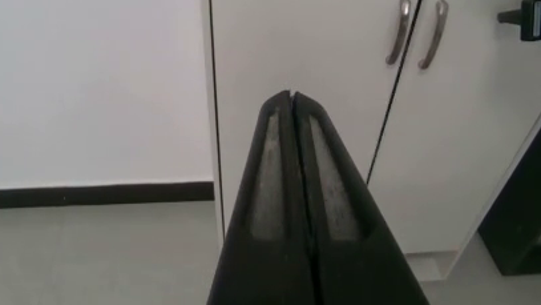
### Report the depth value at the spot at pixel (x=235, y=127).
roughly 68.4 centimetres

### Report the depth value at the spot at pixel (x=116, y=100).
roughly 100.6 centimetres

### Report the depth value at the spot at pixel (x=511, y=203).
roughly 110.3 centimetres

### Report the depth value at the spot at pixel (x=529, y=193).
roughly 103.5 centimetres

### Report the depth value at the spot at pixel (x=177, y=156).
roughly 115.6 centimetres

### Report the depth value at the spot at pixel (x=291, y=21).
roughly 56.4 centimetres

